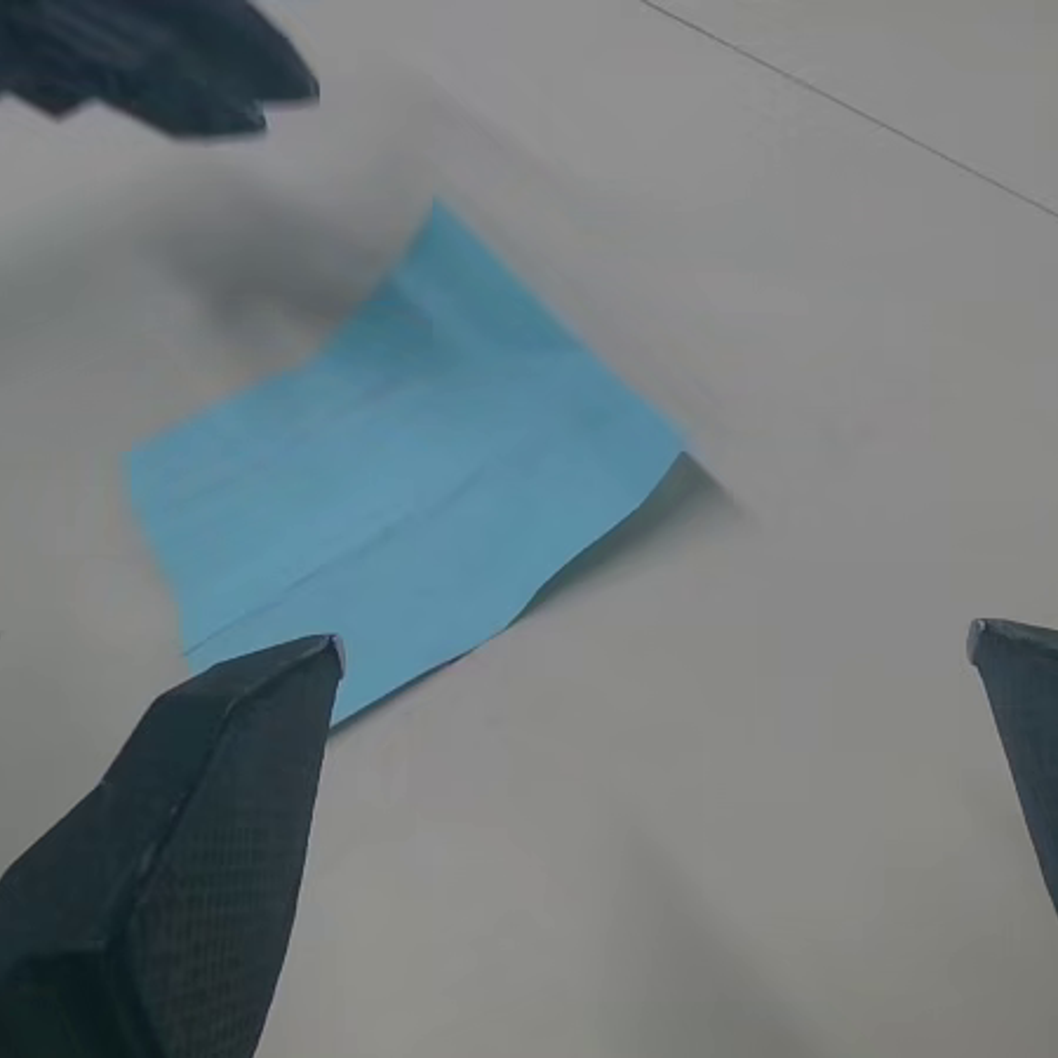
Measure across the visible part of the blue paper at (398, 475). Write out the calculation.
Actual span ~ 13.4 cm
Edge pixels: (184, 647), (573, 336)
Span in the image = sqrt((573 - 184)**2 + (647 - 336)**2) = 498 px
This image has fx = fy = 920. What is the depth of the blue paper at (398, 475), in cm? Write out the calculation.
Depth = focal length * actual span / span in the image = 920 * 13.4 / 498 = 24.8 cm
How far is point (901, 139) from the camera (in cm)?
28.6
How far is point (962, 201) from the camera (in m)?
0.27
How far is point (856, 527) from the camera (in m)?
0.21
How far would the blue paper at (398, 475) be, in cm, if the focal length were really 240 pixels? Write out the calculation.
Depth = focal length * actual span / span in the image = 240 * 13.4 / 498 = 6.5 cm
